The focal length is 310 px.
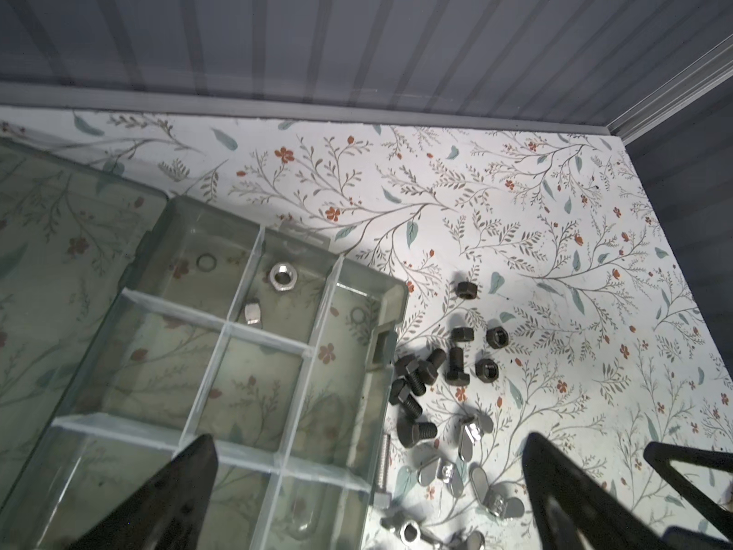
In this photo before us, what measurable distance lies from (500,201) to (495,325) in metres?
0.160

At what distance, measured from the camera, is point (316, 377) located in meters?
0.270

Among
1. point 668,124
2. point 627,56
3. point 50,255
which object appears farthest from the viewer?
point 668,124

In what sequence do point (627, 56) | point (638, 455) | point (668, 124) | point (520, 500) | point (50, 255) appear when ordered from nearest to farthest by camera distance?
1. point (50, 255)
2. point (520, 500)
3. point (638, 455)
4. point (627, 56)
5. point (668, 124)

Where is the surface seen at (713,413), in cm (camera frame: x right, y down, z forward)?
(48.6, 18.2, 42.7)

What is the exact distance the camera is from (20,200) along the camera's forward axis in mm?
237

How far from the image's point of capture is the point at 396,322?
10.15 inches

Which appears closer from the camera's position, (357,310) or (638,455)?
(357,310)

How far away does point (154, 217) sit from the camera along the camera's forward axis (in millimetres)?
264

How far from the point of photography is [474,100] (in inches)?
17.41

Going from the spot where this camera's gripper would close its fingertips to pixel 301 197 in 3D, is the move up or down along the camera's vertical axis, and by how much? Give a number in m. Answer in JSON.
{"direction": "up", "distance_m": 0.125}

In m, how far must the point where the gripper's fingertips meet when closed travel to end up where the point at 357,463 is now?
0.178

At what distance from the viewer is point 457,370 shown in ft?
0.993

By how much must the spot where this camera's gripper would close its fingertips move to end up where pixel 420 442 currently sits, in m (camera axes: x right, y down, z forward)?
(0.050, 0.094, 0.191)

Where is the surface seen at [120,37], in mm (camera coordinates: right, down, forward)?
(-213, -192, 269)

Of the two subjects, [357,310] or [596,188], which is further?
[596,188]

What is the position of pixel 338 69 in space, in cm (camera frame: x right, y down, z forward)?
(-3.2, -21.4, 34.6)

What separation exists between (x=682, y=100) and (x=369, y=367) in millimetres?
667

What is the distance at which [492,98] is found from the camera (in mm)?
448

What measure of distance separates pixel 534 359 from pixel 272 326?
0.961 ft

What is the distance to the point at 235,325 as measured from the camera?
20.9 cm

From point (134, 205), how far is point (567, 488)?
32.6 cm

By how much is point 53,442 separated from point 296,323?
6.36 inches

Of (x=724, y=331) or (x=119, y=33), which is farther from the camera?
(x=724, y=331)

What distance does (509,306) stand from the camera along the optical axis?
0.364 meters

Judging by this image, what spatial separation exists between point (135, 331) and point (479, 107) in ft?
1.614

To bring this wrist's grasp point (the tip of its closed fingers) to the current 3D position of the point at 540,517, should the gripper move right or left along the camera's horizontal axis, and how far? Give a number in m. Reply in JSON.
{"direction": "right", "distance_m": 0.048}
